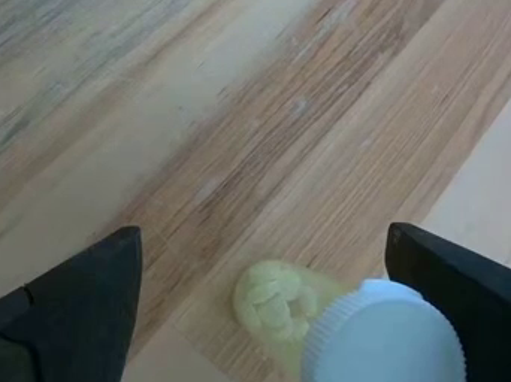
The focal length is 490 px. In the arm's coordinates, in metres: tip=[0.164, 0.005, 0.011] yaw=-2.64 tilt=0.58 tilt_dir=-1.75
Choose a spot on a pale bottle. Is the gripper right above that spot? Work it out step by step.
Pale bottle: pixel (384, 348)
Spot straight below the gripper: (224, 240)
Gap right in the image ≈ -0.003 m
Gap up in the image ≈ -0.011 m
Image right, in the arm's axes = (cos(yaw), sin(yaw)) = (cos(-2.64), sin(-2.64)) = (-0.877, -0.481)
Image up, in the arm's axes = (-sin(yaw), cos(yaw)) = (0.481, -0.877)
Move = gap right × image right + gap up × image up = -0.003 × (-0.877, -0.481) + (-0.011) × (0.481, -0.877) = (-0.003, 0.011) m
New position = tip + move = (0.164, 0.005) + (-0.003, 0.011) = (0.161, 0.016) m
Distance to move = √((-0.003)² + 0.011²) = 0.011 m
Lined up (within 0.02 m)? 0.011 < 0.02, so yes
